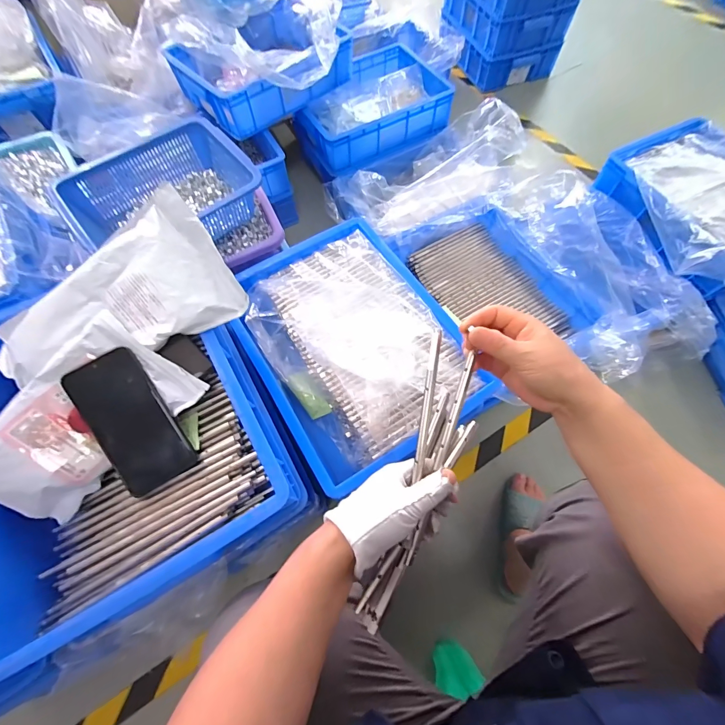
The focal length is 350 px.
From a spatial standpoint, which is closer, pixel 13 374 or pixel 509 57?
pixel 13 374

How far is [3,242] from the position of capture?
1.656 ft

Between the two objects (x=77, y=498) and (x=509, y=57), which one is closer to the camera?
(x=77, y=498)

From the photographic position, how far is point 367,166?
1.00 metres

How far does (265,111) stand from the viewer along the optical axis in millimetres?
880

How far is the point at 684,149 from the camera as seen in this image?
86.2 cm

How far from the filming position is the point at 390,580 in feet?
1.00

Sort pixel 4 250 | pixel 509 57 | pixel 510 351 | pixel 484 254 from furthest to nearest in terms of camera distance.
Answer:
pixel 509 57 > pixel 484 254 > pixel 4 250 > pixel 510 351

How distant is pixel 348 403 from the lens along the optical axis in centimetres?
51.5

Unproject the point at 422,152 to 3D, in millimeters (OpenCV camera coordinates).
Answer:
(181, -628, 1039)

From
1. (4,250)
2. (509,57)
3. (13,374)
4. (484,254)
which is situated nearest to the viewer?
(13,374)

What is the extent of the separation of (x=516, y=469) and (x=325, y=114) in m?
1.11

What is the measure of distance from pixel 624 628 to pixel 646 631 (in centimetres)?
1.9

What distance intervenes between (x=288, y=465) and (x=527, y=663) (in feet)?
1.08

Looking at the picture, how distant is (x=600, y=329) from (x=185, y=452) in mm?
706

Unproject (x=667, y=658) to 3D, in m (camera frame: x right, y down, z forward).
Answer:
(0.241, 0.234, 0.274)

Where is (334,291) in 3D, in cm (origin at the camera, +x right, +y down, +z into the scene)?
(-4.5, -11.5, 55.7)

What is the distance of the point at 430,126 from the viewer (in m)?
1.01

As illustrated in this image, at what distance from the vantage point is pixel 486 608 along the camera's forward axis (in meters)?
0.64

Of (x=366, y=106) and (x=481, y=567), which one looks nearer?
(x=481, y=567)

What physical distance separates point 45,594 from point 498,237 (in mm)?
946

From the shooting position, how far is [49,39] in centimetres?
100.5

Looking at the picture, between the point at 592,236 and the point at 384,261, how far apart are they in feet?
1.21
